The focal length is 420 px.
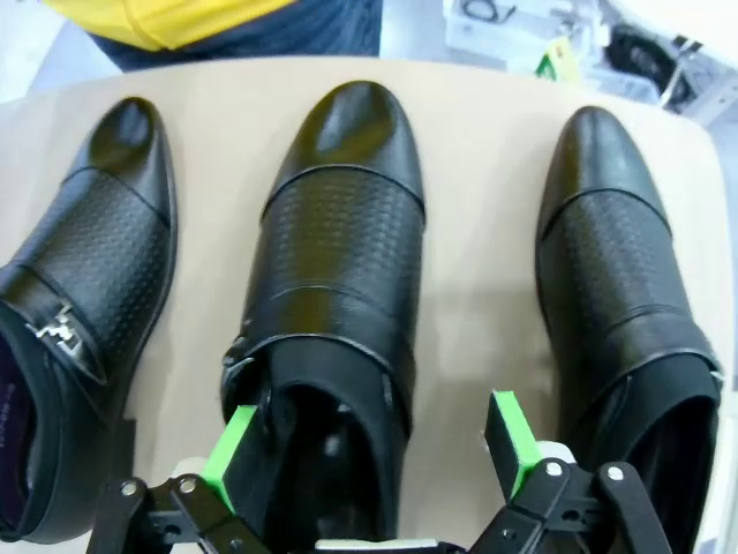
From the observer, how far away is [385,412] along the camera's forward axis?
125 millimetres

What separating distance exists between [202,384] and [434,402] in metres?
0.13

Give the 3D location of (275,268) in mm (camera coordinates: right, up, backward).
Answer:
(-38, 7, -166)

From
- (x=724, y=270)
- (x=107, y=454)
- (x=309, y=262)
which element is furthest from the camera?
(x=724, y=270)

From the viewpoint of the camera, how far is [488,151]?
0.23 metres

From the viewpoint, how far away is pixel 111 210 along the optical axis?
200 mm

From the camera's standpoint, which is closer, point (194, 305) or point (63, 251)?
point (63, 251)

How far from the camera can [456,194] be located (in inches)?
9.09

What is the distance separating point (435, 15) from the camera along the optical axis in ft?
4.18

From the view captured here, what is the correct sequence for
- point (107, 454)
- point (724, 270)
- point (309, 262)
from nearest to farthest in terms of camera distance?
point (309, 262) < point (107, 454) < point (724, 270)

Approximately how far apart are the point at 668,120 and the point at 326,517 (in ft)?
1.06

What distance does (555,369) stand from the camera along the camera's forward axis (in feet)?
0.69

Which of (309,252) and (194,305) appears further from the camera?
(194,305)

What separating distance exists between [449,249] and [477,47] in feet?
4.33

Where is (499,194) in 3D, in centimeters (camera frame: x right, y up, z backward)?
(7.5, 5.2, -22.9)

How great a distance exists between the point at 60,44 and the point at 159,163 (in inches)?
90.09

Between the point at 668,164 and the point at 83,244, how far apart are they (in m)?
0.37

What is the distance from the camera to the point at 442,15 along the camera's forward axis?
127.2cm

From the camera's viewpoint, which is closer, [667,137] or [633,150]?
[633,150]

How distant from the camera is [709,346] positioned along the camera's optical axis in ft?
0.42

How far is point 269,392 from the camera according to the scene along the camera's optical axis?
0.388 feet

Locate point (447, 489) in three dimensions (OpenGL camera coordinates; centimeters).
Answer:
(4.2, -11.0, -20.4)

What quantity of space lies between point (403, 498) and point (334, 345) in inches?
4.88
